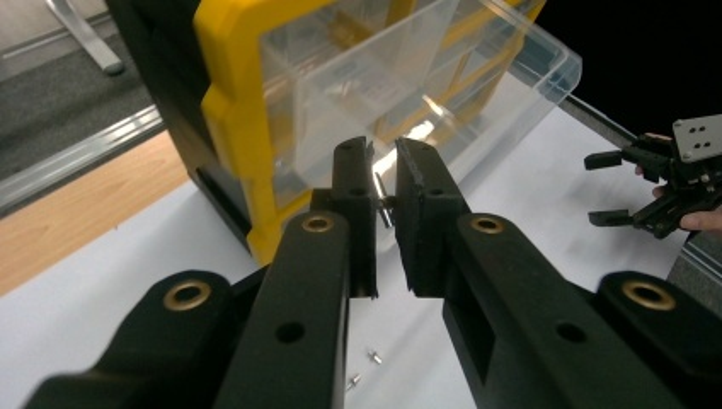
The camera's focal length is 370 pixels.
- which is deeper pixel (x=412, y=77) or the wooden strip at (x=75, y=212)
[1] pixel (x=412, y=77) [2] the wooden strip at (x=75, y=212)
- 2
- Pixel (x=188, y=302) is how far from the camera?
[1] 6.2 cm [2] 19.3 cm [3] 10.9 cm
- 1
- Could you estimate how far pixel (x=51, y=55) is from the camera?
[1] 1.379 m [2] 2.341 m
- 1
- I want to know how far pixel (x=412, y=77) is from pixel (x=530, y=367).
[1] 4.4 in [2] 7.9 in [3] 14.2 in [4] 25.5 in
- 2
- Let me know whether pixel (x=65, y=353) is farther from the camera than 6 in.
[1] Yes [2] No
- 1
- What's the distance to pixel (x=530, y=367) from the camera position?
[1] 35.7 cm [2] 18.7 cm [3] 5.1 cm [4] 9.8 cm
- 3
